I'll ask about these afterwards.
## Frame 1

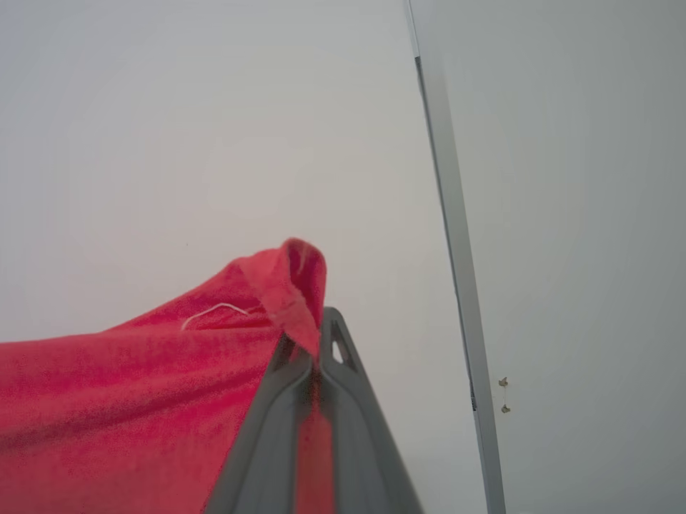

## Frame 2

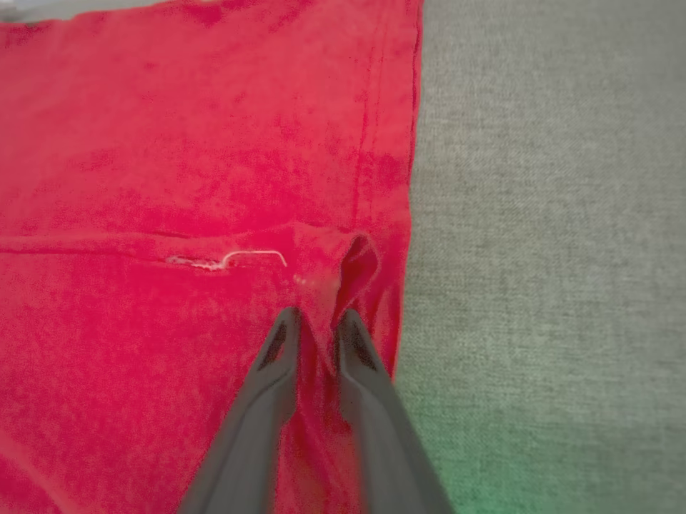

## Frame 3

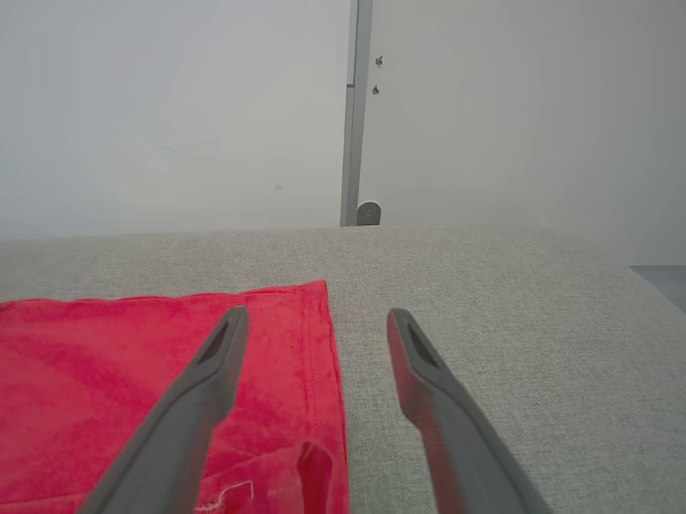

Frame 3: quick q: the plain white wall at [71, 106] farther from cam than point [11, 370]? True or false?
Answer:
True
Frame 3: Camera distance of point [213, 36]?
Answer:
42.1cm
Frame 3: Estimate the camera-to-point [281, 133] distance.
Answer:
50.2cm
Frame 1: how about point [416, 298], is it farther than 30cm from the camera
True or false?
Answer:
True
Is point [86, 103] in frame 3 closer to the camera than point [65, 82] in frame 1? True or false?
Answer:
False
